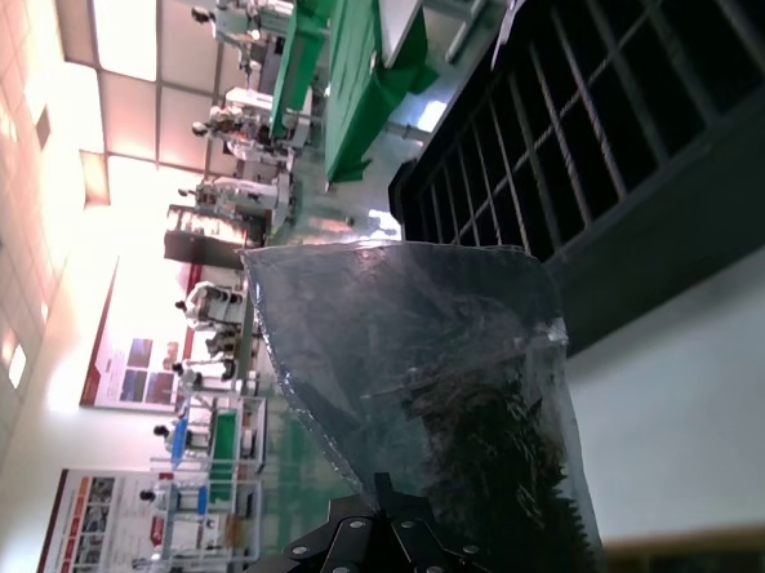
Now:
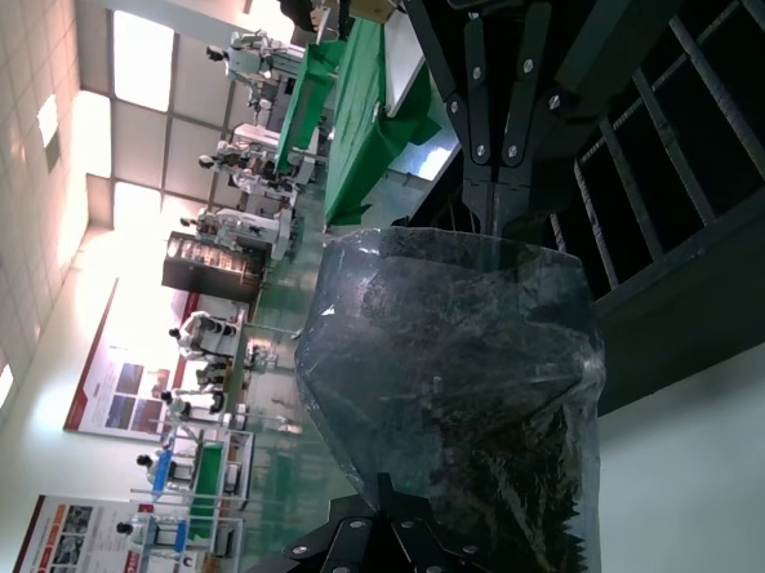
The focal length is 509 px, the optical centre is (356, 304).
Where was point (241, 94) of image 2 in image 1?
[231, 56]
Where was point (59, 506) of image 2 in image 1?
[83, 478]
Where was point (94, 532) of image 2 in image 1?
[119, 501]
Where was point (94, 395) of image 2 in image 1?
[107, 371]
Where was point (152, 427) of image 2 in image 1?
[166, 398]
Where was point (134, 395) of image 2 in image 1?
[146, 368]
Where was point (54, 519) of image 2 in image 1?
[79, 491]
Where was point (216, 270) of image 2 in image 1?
[217, 240]
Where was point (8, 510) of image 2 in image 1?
[34, 484]
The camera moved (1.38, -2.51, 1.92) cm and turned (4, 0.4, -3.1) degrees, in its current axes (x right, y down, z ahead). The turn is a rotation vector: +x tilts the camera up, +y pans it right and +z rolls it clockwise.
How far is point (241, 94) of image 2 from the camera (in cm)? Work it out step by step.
In image 1: (231, 56)
Lens distortion: small
With the camera's turn undone = (231, 56) rotated by (-4, -0.4, 3.1) degrees = (243, 92)
Parallax in x = 243 − 241 = 2 px, too small to triangulate
Estimated depth ≈ 684.1 cm
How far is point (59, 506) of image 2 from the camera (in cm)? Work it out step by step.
In image 1: (83, 478)
Lens distortion: small
With the camera's turn undone = (83, 478) rotated by (-4, -0.4, 3.1) degrees = (61, 504)
Parallax in x = 61 − 59 = 2 px, too small to triangulate
Estimated depth ≈ 637.2 cm
